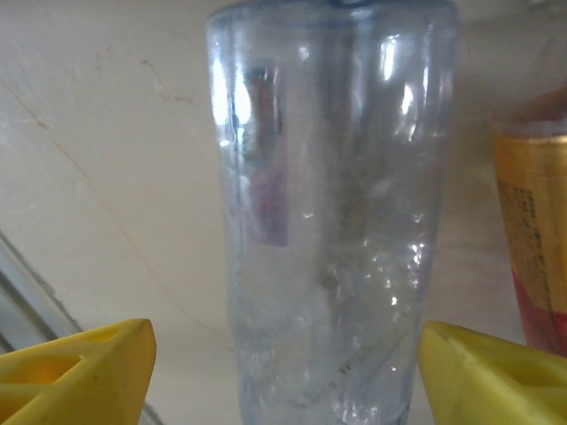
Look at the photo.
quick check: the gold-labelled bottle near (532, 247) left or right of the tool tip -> right
